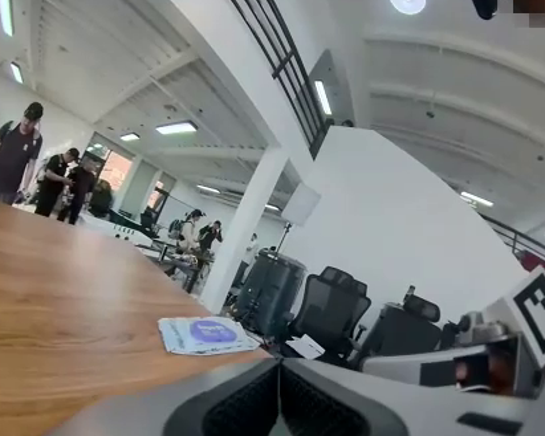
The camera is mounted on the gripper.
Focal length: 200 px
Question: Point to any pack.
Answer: [207, 333]

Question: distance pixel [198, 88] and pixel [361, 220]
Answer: 2.95 m

